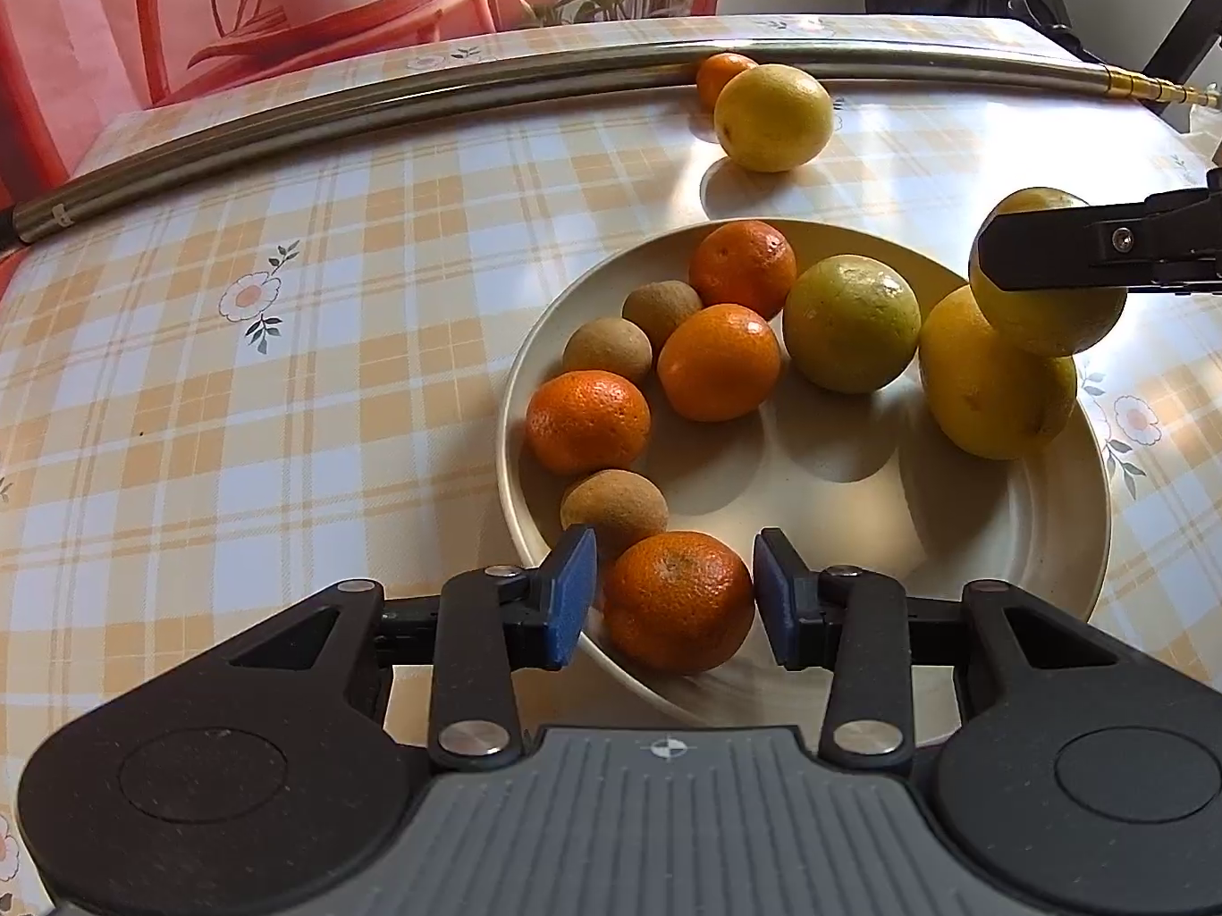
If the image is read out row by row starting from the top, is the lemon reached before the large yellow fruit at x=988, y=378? Yes
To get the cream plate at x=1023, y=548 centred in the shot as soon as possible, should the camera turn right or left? Right
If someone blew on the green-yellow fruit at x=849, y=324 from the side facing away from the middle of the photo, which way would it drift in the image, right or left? Left
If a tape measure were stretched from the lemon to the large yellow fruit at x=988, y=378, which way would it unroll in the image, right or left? Right
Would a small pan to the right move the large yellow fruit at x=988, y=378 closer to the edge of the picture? No
